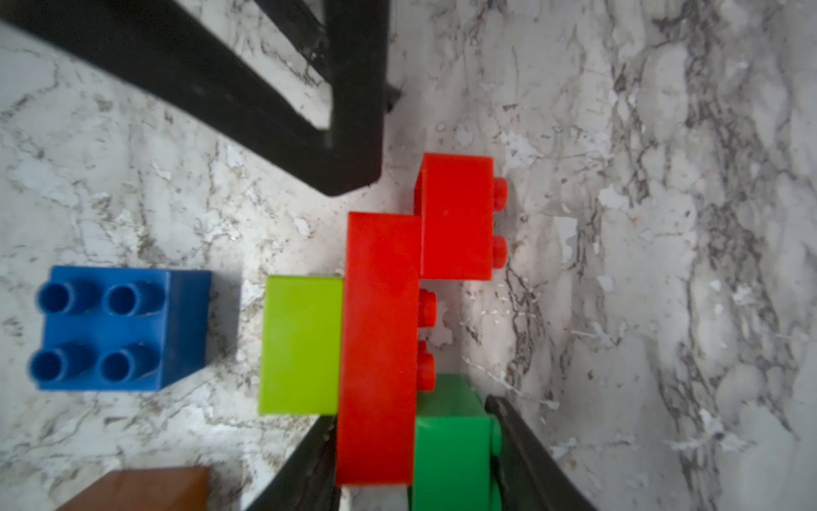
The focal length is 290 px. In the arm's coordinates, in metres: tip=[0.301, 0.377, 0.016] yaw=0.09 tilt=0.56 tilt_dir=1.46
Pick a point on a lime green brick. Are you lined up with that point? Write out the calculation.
Lime green brick: at (302, 300)
Where the gripper would land: (412, 417)
Gap right in the picture ≈ -0.031 m
Gap up in the picture ≈ 0.038 m
Picture right, in the arm's axes = (cos(yaw), sin(yaw)) = (cos(0.09), sin(0.09)) = (0.996, 0.090)
Picture up, in the arm's axes = (-sin(yaw), cos(yaw)) = (-0.090, 0.996)
Move = gap right × picture right + gap up × picture up = -0.031 × (0.996, 0.090) + 0.038 × (-0.090, 0.996) = (-0.034, 0.035) m
Target = tip + move = (0.301, 0.377) + (-0.034, 0.035) = (0.267, 0.412) m
Distance to move = √((-0.034)² + 0.035²) = 0.049 m
Lined up (within 0.02 m)? 0.049 ≥ 0.02, so no
